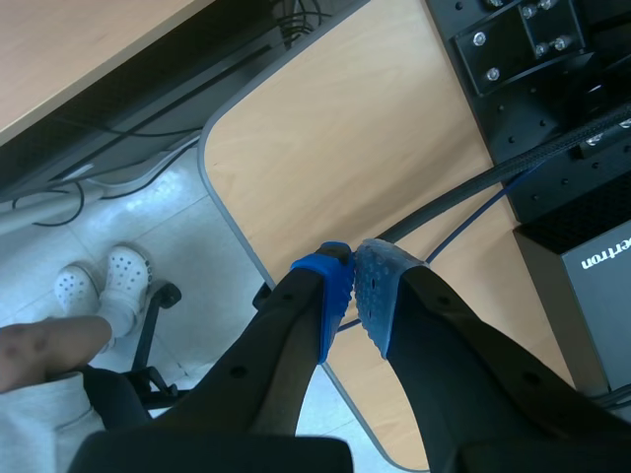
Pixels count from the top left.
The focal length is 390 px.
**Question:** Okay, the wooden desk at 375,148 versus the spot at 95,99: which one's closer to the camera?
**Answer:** The wooden desk at 375,148.

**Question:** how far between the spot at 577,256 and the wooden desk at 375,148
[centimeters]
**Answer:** 19.2 cm.

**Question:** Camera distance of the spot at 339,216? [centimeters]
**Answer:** 37.2 cm.

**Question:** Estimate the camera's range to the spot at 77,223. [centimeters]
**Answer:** 108.7 cm.

